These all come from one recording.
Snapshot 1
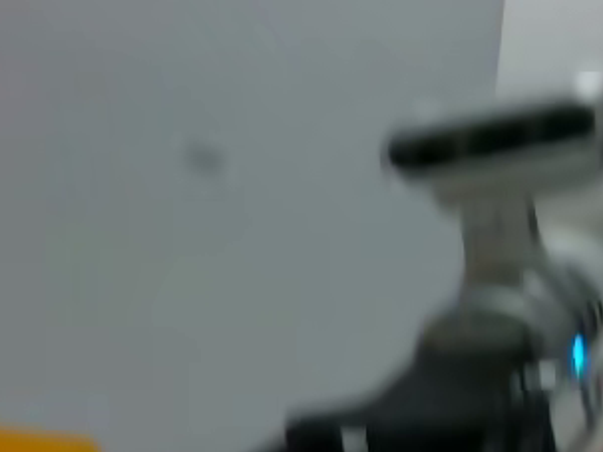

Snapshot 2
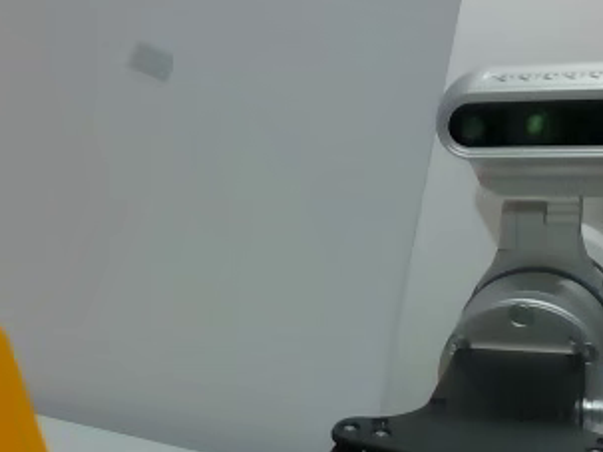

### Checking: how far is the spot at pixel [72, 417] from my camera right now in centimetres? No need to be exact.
87 cm.

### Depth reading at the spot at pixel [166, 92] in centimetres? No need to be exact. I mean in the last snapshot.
85 cm.

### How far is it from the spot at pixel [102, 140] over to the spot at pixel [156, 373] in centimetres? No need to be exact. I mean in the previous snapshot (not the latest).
18 cm.

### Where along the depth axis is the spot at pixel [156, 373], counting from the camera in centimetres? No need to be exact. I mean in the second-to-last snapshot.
90 cm.

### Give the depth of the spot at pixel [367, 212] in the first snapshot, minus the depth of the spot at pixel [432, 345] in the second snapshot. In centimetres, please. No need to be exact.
-181 cm.

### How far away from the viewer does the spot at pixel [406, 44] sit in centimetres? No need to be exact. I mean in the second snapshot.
84 cm.

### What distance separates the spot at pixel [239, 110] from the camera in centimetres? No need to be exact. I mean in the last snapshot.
85 cm.

